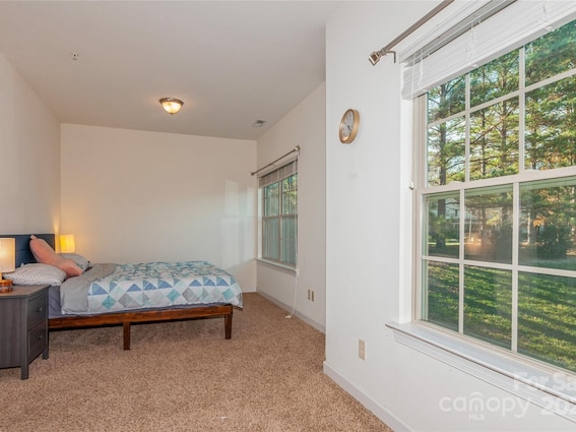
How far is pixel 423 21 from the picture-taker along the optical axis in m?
1.79

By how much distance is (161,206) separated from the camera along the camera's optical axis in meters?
6.00

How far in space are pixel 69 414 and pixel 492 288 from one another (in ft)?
8.09

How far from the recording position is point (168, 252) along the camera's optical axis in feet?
19.7

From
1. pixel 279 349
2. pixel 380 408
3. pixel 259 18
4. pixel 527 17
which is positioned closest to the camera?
pixel 527 17

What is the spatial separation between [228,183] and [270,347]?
354 cm

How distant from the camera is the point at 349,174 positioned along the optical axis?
2.52m

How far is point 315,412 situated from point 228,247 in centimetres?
433

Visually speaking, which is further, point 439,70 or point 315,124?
point 315,124

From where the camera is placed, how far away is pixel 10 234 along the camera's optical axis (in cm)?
356

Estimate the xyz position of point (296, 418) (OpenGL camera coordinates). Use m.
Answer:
(0.05, -1.19, -2.18)

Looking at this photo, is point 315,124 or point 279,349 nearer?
point 279,349

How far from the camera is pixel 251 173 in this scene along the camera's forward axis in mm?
6444

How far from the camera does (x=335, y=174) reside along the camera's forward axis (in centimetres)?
271

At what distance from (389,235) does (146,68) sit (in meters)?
2.88

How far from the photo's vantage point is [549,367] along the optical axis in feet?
4.48

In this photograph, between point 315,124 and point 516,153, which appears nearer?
point 516,153

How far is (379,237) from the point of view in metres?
2.19

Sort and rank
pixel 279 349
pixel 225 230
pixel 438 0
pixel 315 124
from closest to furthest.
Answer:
pixel 438 0
pixel 279 349
pixel 315 124
pixel 225 230

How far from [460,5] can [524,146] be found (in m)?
0.70

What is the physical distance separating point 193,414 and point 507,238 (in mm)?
1982

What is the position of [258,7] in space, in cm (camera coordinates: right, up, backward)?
(-21, 147, -261)

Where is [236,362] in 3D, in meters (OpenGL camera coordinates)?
(-0.43, -1.22, -3.09)
